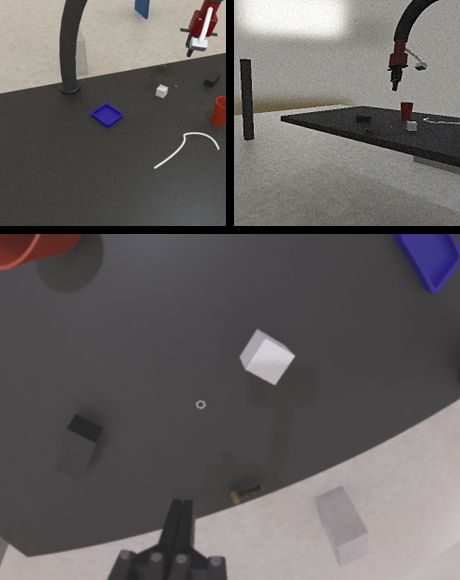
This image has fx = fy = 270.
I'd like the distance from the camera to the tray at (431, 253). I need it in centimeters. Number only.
22.9
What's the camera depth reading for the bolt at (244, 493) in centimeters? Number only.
36.9
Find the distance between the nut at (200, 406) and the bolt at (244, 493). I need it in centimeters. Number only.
15.2
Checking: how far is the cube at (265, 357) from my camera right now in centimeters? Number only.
24.5
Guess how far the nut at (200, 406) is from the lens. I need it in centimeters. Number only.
29.7
